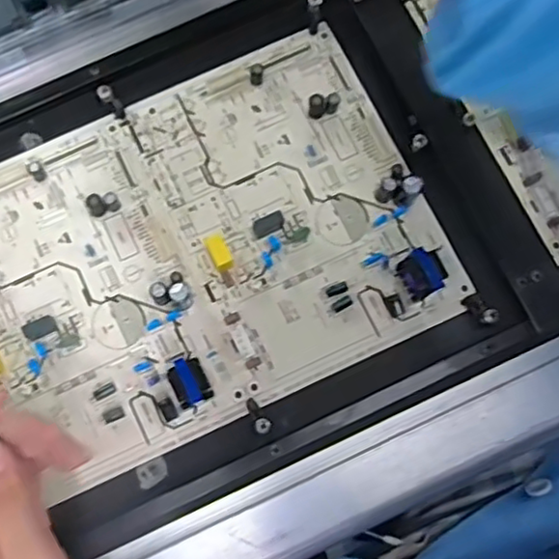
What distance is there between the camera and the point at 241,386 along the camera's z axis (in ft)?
1.18

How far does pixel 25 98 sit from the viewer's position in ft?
1.26

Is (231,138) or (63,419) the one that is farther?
(231,138)

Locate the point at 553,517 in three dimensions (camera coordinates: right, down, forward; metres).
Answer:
(0.214, 0.187, 0.507)

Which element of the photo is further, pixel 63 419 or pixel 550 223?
pixel 550 223

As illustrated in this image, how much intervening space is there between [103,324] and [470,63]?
0.23m

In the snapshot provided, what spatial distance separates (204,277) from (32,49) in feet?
0.55

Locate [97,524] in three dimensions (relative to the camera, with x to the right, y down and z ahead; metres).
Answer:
(-0.099, 0.135, 0.332)

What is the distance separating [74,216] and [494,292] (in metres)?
0.25

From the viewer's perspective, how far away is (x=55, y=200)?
0.38 meters

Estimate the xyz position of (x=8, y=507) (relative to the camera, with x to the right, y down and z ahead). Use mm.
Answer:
(-119, 100, 261)

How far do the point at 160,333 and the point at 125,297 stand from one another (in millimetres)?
30

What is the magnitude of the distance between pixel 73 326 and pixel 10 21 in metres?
0.18

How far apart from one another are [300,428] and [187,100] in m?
0.21

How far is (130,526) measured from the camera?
33.3cm

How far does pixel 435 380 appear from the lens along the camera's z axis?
367 millimetres

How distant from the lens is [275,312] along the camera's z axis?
0.37 meters

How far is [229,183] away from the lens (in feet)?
1.28

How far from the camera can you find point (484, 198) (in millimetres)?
397

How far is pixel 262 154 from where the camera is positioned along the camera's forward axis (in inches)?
15.64

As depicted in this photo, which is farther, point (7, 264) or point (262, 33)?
point (262, 33)
